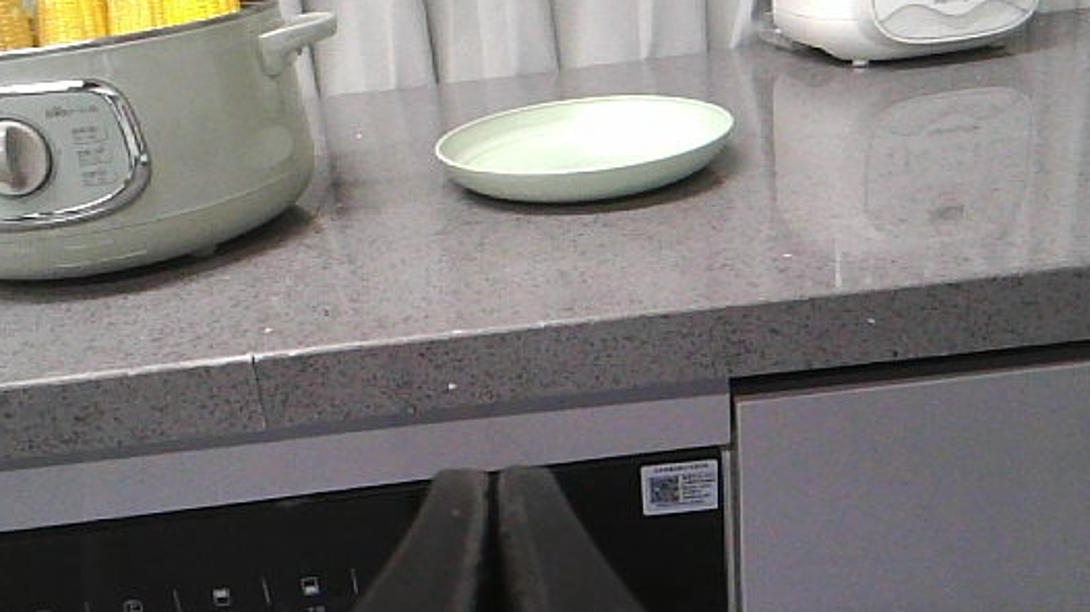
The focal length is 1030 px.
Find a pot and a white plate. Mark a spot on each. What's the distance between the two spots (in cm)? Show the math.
Pot: pixel (125, 149), depth ~ 55.0 cm
White plate: pixel (598, 145), depth ~ 73.3 cm
Difference in the image plane ~ 27.3 cm
Depth difference = 73.3 - 55.0 = 18.3 cm
Total distance = sqrt(difference in the image plane**2 + depth difference**2) = sqrt(27.3**2 + 18.3**2) = 32.9 cm
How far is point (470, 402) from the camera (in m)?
0.511
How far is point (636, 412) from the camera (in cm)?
52.5
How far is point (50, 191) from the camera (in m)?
0.546
